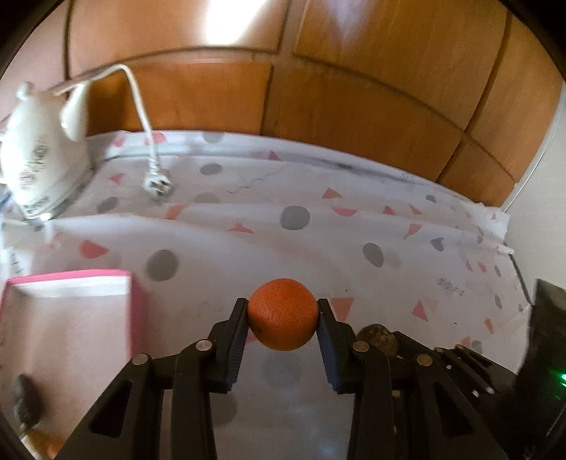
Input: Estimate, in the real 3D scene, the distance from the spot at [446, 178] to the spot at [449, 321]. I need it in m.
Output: 0.344
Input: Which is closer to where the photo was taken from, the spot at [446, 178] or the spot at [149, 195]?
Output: spot at [149, 195]
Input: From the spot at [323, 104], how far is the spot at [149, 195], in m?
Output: 0.272
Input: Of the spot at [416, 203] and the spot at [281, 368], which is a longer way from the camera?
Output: spot at [416, 203]
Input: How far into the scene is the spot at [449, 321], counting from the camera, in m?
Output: 0.196
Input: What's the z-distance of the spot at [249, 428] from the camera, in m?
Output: 0.107
